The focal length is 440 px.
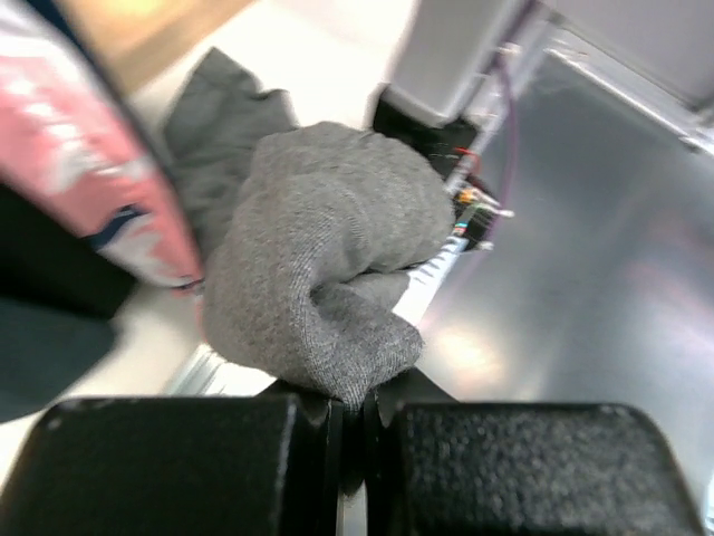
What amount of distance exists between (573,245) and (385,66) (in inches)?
11.76

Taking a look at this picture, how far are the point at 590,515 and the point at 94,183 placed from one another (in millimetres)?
271

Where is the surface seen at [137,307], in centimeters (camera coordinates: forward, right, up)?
(40.9, -21.0, -3.6)

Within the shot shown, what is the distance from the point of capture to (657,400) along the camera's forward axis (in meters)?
0.439

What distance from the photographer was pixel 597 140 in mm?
512

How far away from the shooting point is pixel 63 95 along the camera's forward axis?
0.682ft

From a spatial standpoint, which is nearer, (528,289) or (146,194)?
(146,194)

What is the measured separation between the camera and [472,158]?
48.6 centimetres

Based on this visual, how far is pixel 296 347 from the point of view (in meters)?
0.091

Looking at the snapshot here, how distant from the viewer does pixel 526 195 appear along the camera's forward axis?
48.3cm

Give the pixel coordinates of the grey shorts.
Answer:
(324,274)

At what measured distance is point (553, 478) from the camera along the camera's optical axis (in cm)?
3.0

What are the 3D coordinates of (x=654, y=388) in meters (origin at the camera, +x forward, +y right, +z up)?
(0.442, 0.306, -0.123)

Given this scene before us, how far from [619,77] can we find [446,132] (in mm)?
340

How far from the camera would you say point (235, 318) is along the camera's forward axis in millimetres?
108

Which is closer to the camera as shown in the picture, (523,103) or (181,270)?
(181,270)

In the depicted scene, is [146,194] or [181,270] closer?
[146,194]

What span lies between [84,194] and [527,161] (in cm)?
43.8
